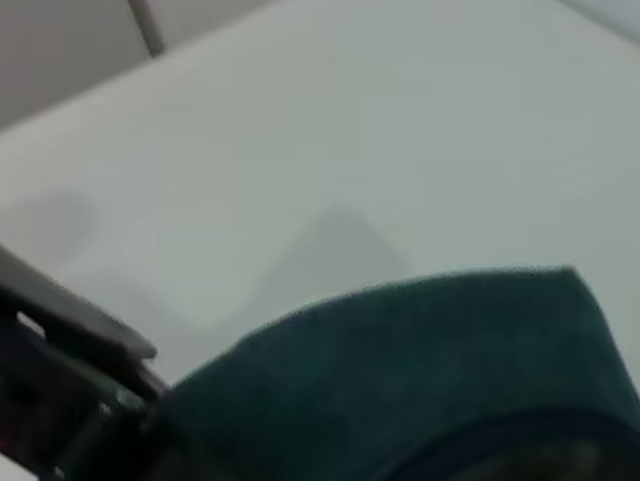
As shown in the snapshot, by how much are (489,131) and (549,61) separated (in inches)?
2.19

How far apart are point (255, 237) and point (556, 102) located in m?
0.160

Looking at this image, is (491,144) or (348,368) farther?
(491,144)

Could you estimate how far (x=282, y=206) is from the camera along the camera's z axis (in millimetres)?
612

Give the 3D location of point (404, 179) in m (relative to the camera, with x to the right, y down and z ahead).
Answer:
(0.041, -0.029, 0.604)

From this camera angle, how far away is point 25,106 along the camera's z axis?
1419 millimetres

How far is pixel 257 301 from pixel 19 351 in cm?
34.2

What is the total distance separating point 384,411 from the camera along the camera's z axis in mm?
209

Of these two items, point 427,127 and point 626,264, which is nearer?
point 626,264

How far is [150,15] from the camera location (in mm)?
1383

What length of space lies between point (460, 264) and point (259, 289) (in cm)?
9.2

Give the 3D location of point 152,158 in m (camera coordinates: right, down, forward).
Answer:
(-0.087, -0.042, 0.672)

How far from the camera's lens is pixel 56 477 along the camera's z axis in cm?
21.7

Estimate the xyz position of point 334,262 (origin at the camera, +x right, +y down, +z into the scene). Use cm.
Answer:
(0.6, 1.0, 57.0)

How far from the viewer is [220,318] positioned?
559mm

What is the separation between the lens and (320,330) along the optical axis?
0.225 meters

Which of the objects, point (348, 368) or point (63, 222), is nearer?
point (348, 368)

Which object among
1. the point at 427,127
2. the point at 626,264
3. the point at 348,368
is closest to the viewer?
the point at 348,368

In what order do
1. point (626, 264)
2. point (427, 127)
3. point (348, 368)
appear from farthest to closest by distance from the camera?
1. point (427, 127)
2. point (626, 264)
3. point (348, 368)

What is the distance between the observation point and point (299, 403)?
0.216 meters

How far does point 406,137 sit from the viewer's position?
62.8cm

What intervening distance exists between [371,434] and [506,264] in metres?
0.338

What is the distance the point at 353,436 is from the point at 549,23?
0.484m
